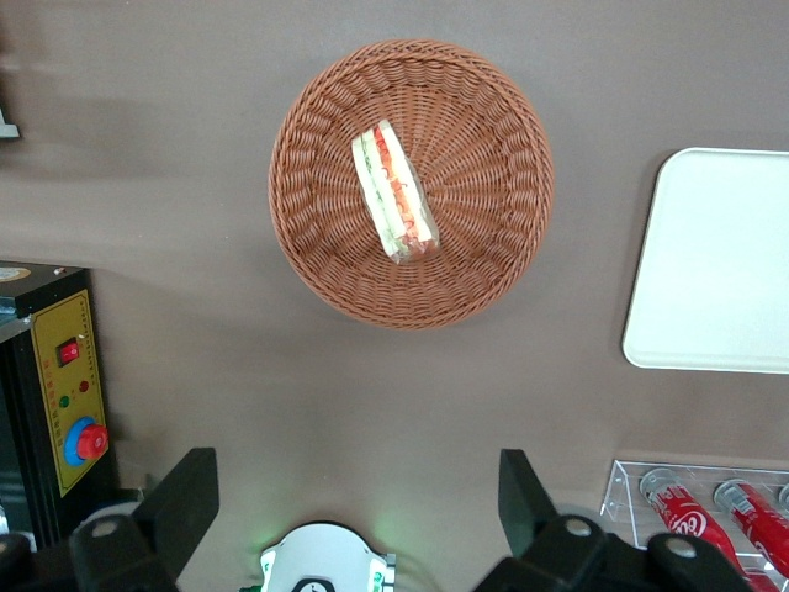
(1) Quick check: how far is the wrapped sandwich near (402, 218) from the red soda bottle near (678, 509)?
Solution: 52.2 cm
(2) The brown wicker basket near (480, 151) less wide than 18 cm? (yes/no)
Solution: no
